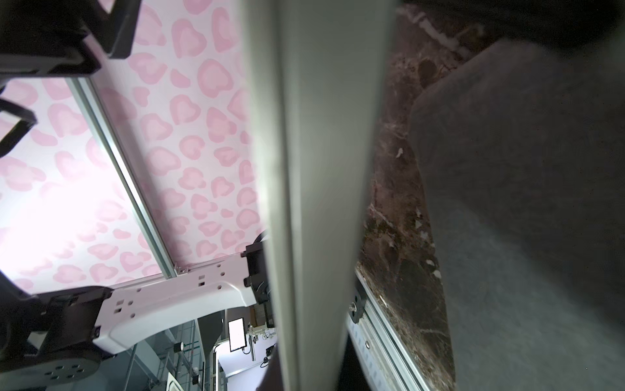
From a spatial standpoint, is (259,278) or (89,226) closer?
(259,278)

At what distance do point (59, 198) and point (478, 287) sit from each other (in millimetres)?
766

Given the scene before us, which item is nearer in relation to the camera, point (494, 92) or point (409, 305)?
point (494, 92)

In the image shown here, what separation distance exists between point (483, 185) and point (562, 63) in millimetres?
47

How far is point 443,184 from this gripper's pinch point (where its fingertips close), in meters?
0.099

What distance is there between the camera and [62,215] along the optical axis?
517 millimetres

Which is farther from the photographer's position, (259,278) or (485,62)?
(259,278)

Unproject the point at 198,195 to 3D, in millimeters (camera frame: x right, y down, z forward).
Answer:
(-307, -4, 599)

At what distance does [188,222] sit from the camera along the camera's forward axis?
2.063 ft

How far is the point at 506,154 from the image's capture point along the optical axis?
91mm

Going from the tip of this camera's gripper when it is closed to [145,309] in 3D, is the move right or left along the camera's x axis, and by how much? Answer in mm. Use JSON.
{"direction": "left", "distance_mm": 218}

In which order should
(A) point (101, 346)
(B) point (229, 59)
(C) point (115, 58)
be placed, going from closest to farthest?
(C) point (115, 58) → (A) point (101, 346) → (B) point (229, 59)

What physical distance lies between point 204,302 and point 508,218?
341mm

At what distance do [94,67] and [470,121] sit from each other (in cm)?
24.2

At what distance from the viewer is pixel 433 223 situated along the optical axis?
0.452 feet

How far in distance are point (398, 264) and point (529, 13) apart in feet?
0.646

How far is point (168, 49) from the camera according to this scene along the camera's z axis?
0.436 metres

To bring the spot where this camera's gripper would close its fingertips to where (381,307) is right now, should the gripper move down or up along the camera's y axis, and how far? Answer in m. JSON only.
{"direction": "down", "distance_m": 0.080}

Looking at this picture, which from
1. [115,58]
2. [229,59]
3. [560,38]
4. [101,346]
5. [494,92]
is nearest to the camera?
[560,38]

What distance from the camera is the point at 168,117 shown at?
49.3 centimetres

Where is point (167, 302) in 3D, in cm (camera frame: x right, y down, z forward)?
(-19.2, 13.4, 29.5)

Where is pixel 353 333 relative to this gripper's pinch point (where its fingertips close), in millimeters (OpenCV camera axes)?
(72, 161, 269)

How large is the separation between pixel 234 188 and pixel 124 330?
1.283 ft

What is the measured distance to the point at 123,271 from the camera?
633 mm

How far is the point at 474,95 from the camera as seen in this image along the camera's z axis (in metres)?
0.100

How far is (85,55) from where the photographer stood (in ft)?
0.496

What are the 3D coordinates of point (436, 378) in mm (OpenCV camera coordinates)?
(117, 158, 203)
